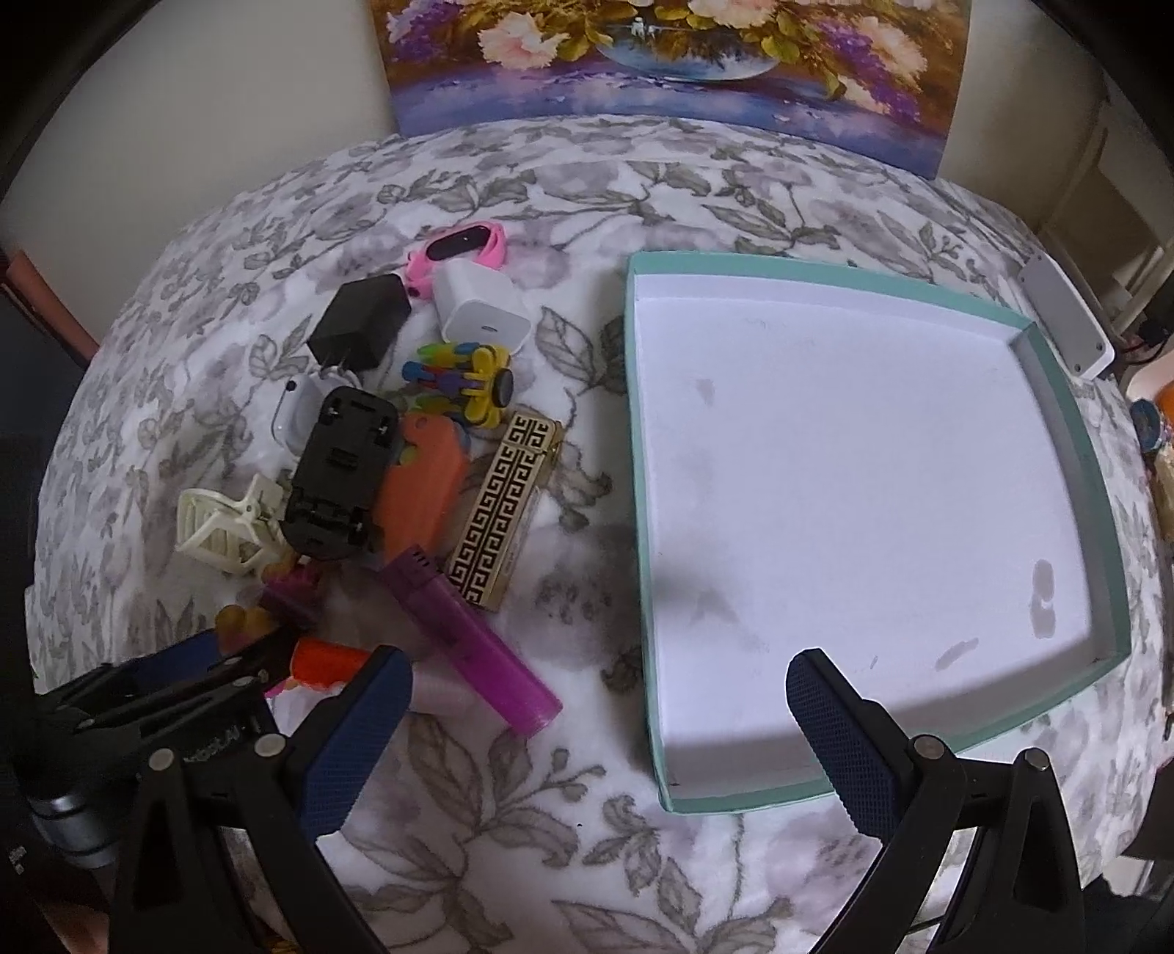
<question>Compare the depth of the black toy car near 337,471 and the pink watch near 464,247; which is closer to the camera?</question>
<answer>The black toy car.</answer>
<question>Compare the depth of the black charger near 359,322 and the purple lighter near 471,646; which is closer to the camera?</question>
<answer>The purple lighter.</answer>
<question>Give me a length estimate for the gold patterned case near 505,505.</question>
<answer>3.1 inches.</answer>
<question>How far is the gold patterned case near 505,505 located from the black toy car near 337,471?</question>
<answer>2.7 inches.</answer>
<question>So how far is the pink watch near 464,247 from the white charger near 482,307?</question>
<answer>4.1 inches.</answer>
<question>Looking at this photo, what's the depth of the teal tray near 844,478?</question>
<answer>6.9 inches.</answer>
